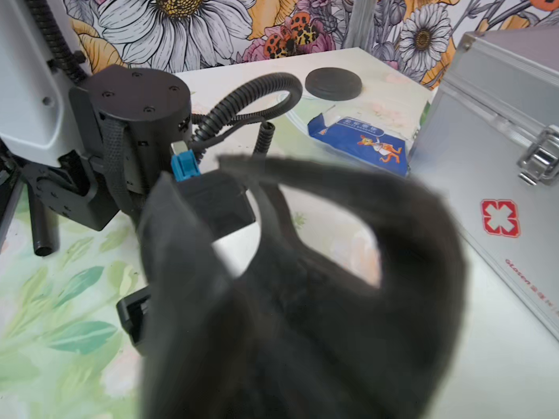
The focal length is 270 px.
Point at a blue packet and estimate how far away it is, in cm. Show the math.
Pixel: (362, 140)
Opposite edges: (313, 118), (406, 160)
Size in pixels = √((406 - 313)² + (160 - 118)²) = 102 px
Physical size ≈ 13.3 cm
Depth = focal length · physical size / size in pixels = 270 · 13.3 / 102 = 35.2 cm
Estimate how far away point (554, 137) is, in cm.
20.1
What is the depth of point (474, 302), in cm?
24.8
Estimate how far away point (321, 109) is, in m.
0.483
